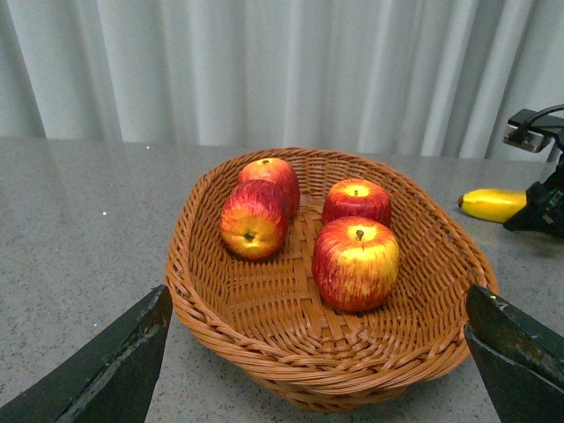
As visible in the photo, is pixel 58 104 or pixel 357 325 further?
pixel 58 104

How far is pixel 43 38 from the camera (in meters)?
0.59

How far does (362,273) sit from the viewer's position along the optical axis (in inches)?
9.91

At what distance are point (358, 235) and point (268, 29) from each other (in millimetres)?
464

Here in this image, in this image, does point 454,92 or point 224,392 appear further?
point 454,92

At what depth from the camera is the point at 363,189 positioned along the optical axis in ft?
1.11

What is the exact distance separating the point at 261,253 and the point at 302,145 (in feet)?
1.27

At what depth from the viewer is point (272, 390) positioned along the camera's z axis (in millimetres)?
210

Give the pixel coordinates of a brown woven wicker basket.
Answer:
(221, 318)

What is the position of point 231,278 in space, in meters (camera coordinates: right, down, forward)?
(-0.045, 0.054, 0.311)

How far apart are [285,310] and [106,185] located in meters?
0.35

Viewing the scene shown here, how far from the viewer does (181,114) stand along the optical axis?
0.67 metres

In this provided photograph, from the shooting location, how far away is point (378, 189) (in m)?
0.34

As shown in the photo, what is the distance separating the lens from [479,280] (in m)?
0.24

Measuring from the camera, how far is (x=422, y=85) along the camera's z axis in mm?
622

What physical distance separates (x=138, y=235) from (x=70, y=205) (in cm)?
12.8

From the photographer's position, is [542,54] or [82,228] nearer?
[82,228]

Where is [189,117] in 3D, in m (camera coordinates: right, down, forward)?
(-0.175, -0.189, 0.668)
